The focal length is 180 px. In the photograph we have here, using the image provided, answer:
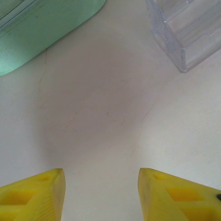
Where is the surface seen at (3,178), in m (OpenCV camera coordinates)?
(-0.162, 0.104, 0.262)

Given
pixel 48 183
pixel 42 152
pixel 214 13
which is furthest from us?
pixel 42 152

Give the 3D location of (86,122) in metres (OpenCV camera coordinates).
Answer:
(-0.032, 0.016, 0.240)

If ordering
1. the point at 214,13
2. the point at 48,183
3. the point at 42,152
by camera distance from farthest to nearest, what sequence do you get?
the point at 42,152
the point at 214,13
the point at 48,183

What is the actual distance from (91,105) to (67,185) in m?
0.114

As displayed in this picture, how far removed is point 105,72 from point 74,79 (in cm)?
4.5

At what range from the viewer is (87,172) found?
9.40 inches

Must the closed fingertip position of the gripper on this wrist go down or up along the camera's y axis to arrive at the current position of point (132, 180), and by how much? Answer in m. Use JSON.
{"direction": "down", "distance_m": 0.053}

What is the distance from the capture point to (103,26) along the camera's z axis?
23.7 centimetres

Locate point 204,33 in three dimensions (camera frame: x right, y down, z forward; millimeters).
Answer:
(109, -90, 217)

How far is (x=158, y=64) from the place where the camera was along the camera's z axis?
8.85 inches

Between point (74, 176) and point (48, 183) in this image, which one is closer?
point (48, 183)

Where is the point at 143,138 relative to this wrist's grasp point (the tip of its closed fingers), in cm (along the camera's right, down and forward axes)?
(4.5, 0.0, 13.4)

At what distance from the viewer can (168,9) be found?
0.224 meters

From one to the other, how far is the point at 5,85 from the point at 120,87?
175 millimetres

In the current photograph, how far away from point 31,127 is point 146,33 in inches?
7.93

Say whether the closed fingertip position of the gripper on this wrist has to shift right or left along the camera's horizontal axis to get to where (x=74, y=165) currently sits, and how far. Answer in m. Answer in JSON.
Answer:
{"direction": "left", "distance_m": 0.045}

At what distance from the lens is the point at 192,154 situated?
0.217 metres

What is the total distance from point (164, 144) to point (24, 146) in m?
0.194

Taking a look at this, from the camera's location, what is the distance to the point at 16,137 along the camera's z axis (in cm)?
25.8

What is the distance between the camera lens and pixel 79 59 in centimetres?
24.2

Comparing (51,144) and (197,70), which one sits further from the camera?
(51,144)

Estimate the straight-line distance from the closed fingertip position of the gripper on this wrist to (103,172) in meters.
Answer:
0.149

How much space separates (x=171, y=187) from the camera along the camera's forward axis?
7.2 cm

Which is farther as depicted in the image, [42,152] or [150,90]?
[42,152]

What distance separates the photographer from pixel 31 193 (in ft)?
0.228

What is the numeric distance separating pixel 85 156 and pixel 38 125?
81 mm
